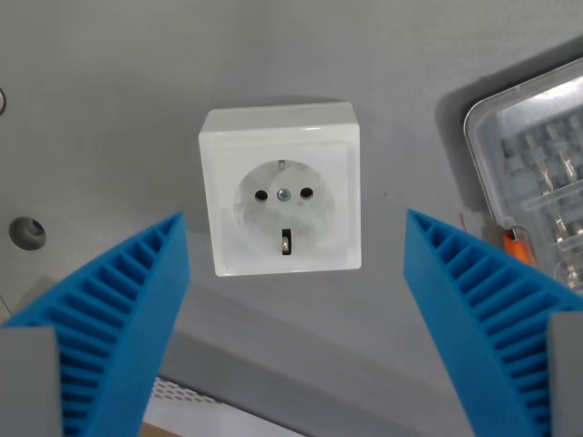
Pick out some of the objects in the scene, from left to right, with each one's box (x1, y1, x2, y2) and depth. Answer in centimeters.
- white perforated panel: [150, 377, 222, 406], 29.4 cm
- white power socket: [199, 103, 362, 276], 22.8 cm

